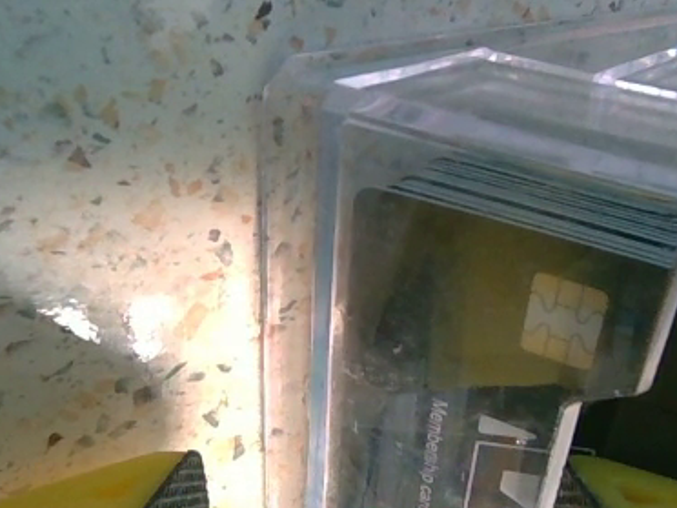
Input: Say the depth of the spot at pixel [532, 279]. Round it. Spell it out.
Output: three inches
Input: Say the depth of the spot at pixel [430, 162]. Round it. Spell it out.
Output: three inches
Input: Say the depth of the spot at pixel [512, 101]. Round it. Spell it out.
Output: four inches
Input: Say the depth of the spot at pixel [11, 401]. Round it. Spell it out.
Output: three inches
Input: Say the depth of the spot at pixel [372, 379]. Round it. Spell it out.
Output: four inches
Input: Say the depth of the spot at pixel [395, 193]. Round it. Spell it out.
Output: three inches
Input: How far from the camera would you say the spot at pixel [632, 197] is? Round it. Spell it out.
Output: three inches
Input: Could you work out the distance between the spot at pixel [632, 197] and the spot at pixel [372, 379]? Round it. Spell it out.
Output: two inches
